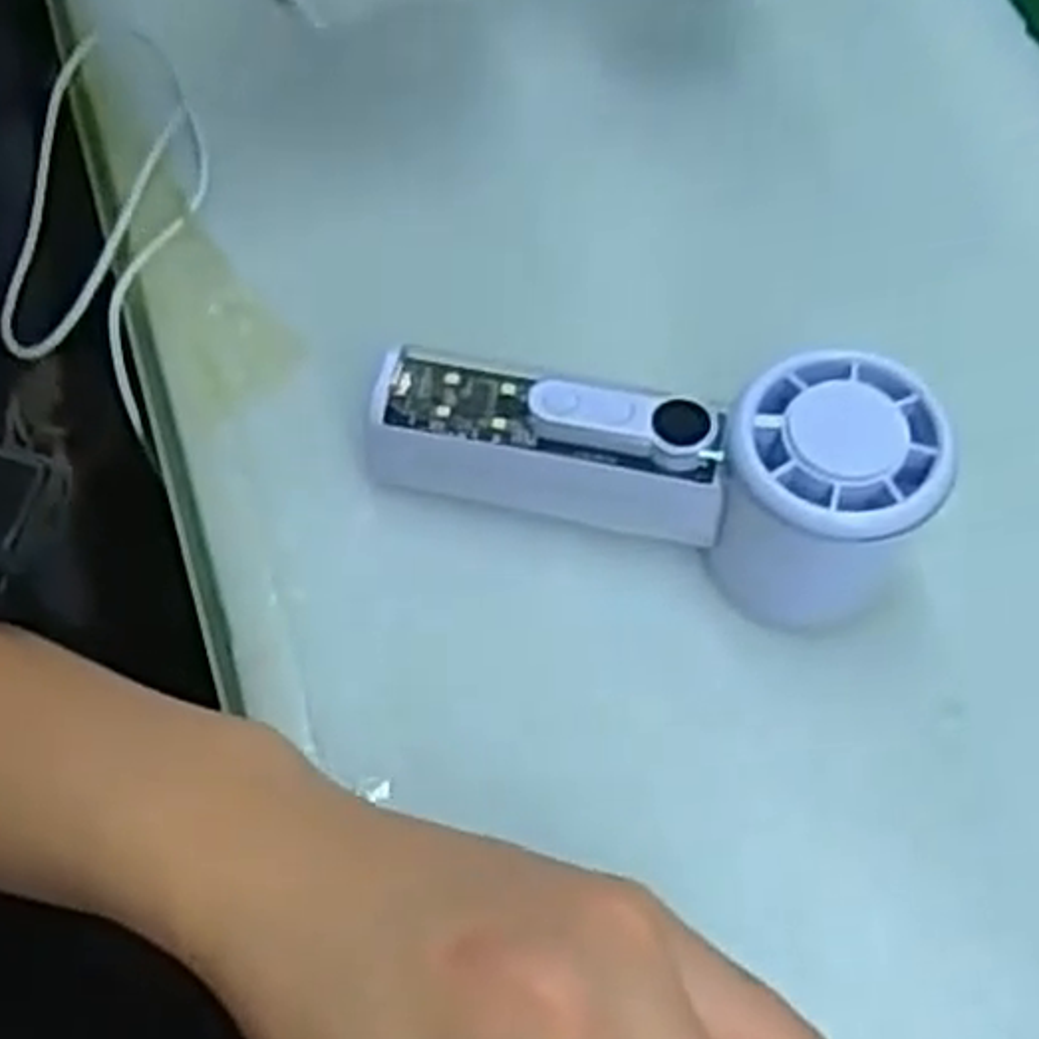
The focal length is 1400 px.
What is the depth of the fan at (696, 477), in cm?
38.7
